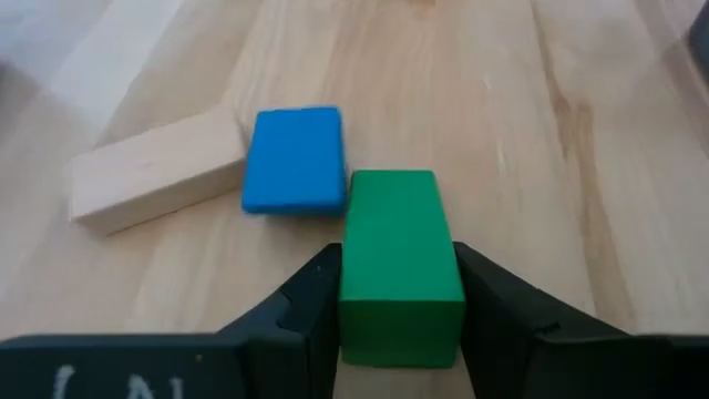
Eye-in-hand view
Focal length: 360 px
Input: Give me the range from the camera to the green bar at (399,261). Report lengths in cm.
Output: It's roughly 8.8 cm from the lens.
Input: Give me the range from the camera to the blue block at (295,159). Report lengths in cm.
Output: It's roughly 11.1 cm from the lens.
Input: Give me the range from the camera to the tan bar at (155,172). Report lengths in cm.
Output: It's roughly 12.2 cm from the lens.
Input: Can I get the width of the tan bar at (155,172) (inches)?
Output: About 1.2 in across.
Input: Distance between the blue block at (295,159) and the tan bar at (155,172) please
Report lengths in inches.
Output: Close to 2.0 in.
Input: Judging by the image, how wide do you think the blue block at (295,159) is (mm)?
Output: Around 31 mm across.
